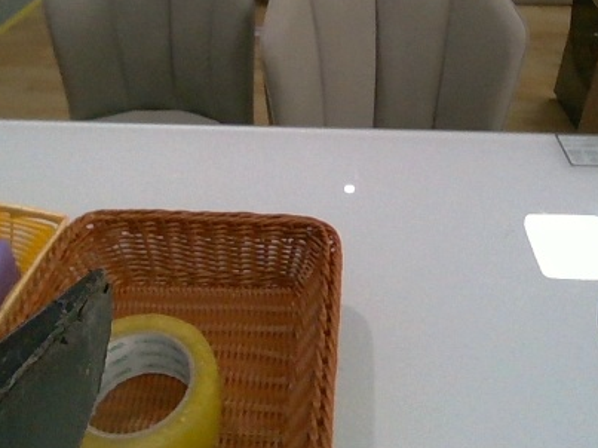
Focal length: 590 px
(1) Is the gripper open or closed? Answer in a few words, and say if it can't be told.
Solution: Can't tell, only one side shows
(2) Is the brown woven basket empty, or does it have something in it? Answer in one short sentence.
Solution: It has something in it.
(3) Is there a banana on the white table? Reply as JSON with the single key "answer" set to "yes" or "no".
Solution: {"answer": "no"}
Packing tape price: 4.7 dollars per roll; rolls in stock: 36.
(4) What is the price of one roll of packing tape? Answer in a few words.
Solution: 4.7 dollars
(5) Which side of the fingers is the tape at pixel (152, 436) on, and how far over?
Solution: left: 10.5 centimeters
(6) How far does the arm still need to advance before the fingertips are even with the basket at pixel (279, 377)?
Solution: 24.3 centimeters
